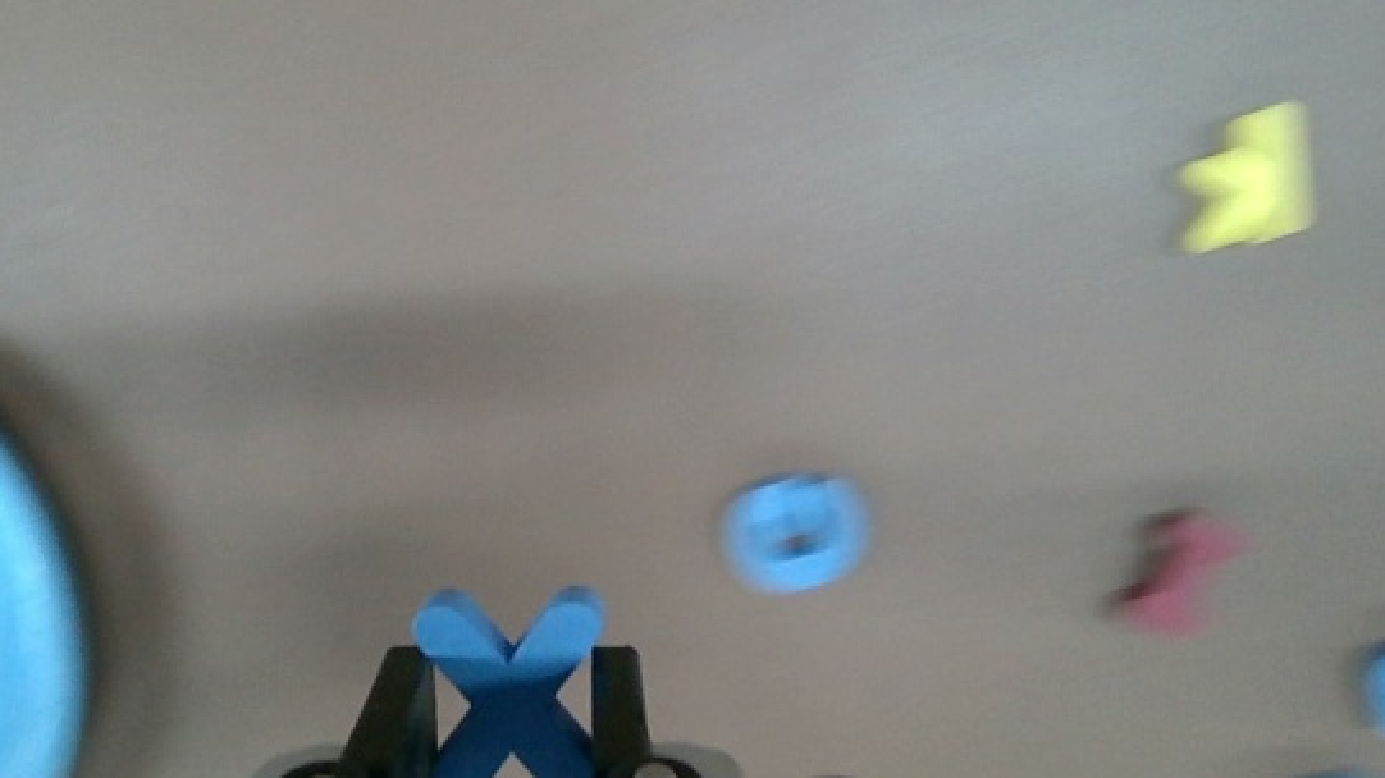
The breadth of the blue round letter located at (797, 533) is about 0.042 meters.
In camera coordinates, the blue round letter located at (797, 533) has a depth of 0.277 meters.
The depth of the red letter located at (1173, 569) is 0.270 meters.
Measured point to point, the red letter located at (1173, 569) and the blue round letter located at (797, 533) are 0.103 meters apart.
